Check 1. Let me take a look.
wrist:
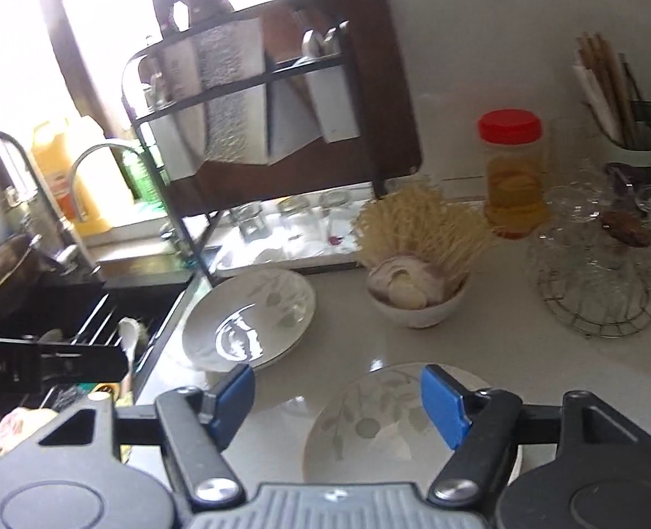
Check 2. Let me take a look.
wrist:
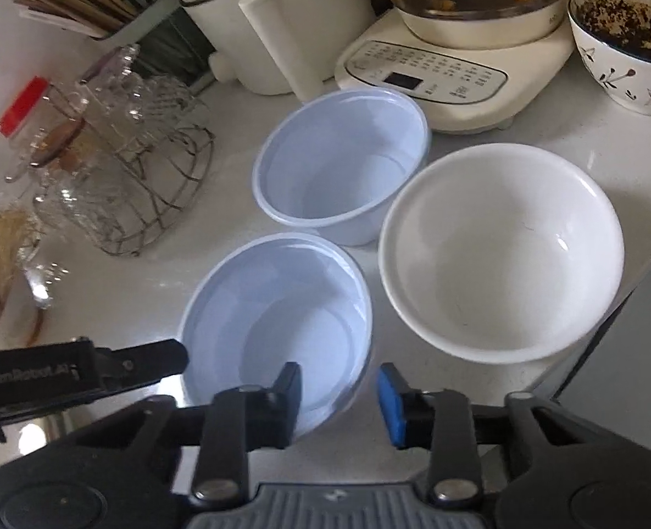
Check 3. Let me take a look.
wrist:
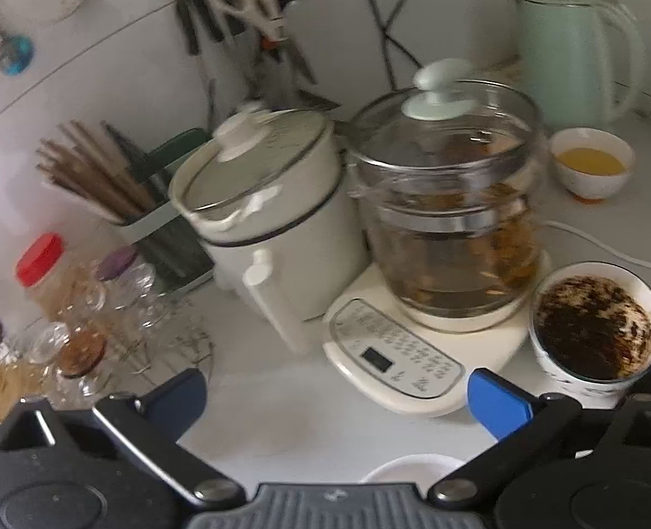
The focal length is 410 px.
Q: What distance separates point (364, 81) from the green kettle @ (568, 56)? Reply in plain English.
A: Point (364, 81) and the green kettle @ (568, 56) are 32.4 cm apart.
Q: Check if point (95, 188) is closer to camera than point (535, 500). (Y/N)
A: N
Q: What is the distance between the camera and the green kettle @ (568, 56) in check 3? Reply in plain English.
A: As far as I can tell, the green kettle @ (568, 56) in check 3 is 40.9 cm from the camera.
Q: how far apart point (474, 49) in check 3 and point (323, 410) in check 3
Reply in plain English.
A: A string stretched from point (474, 49) in check 3 to point (323, 410) in check 3 would measure 68.8 cm.
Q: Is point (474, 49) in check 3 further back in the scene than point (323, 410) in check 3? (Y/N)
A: Y
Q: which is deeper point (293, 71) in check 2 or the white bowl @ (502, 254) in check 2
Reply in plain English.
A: Of point (293, 71) in check 2 and the white bowl @ (502, 254) in check 2, the more remote from the camera is point (293, 71) in check 2.
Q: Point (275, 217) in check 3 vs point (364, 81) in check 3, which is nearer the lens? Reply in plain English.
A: Looking at point (275, 217) in check 3 and point (364, 81) in check 3, the camera sits closer to point (275, 217) in check 3.
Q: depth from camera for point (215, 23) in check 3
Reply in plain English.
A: The camera sees point (215, 23) in check 3 at a depth of 43.0 cm.
